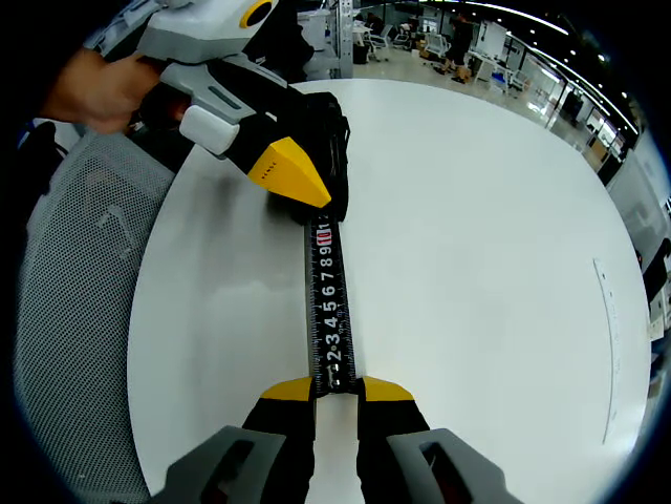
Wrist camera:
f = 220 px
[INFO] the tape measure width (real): 0.022 m
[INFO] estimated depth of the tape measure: 0.116 m
